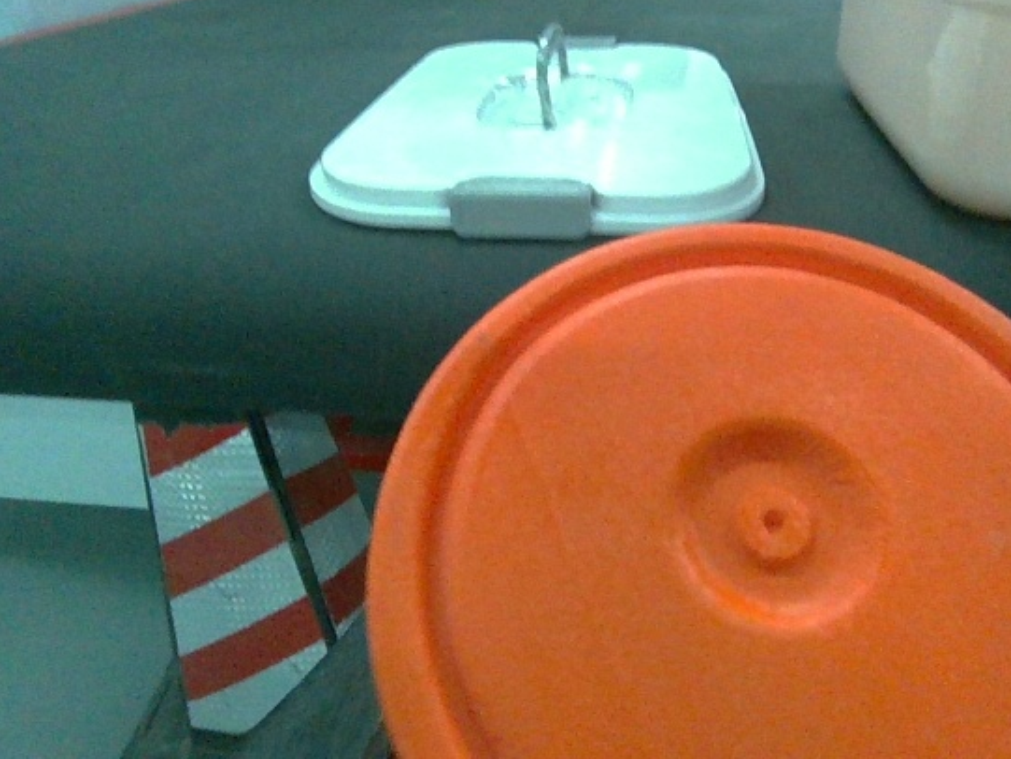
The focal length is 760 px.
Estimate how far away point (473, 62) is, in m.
0.584
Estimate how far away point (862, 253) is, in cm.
7.2
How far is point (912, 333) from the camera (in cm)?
7.1
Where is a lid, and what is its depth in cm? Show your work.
Position in the image: (690, 156)
Edge pixels: (330, 143), (751, 135)
Apparent size = √((751 - 330)² + (143 - 135)²) = 421 px
True size ≈ 23.8 cm
Depth = focal length × true size / apparent size = 760 × 23.8 / 421 = 43.0 cm
